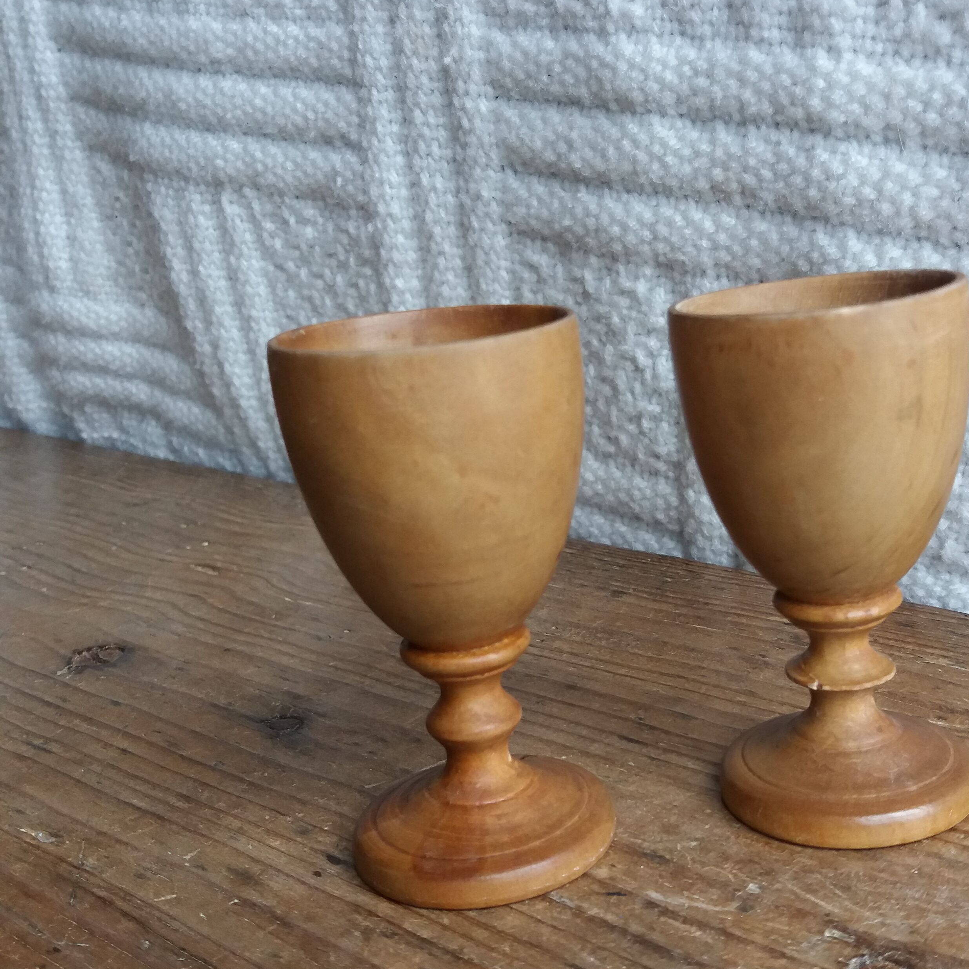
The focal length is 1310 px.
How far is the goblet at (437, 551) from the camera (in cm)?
24.4
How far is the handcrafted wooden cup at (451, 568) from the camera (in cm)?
24.4
